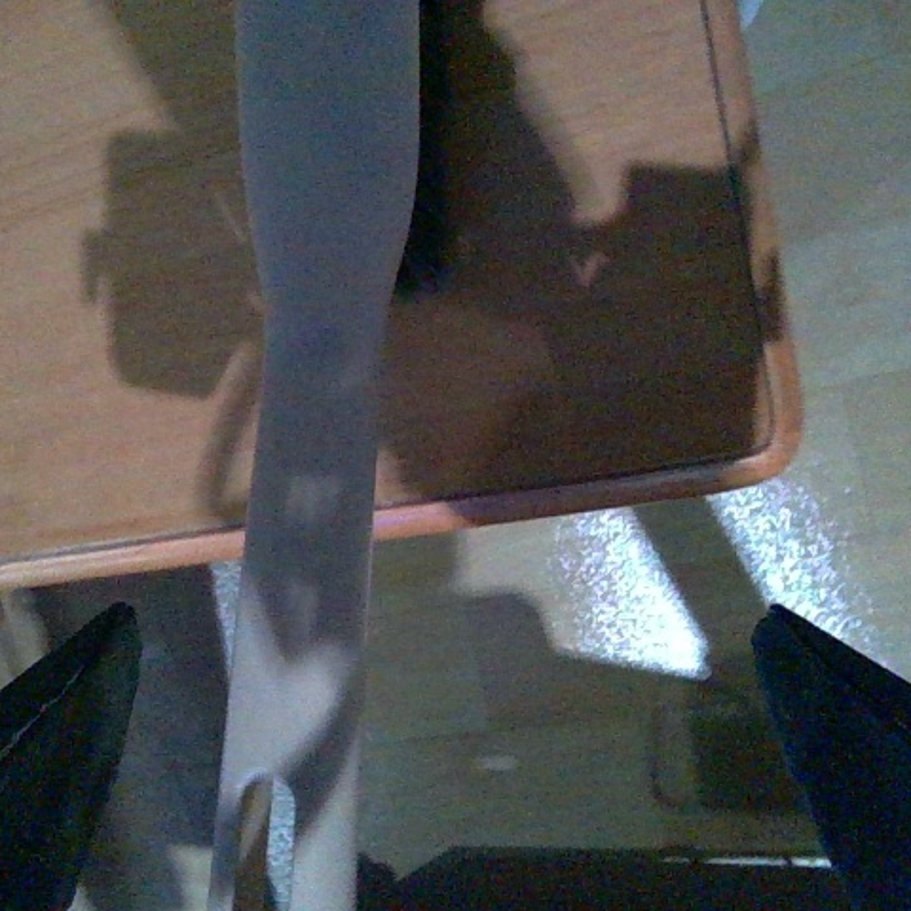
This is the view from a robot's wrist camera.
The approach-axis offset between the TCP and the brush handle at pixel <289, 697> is 0.8 centimeters.
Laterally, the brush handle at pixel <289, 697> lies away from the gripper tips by 2.2 centimeters left.
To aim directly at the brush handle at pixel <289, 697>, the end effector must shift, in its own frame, down.
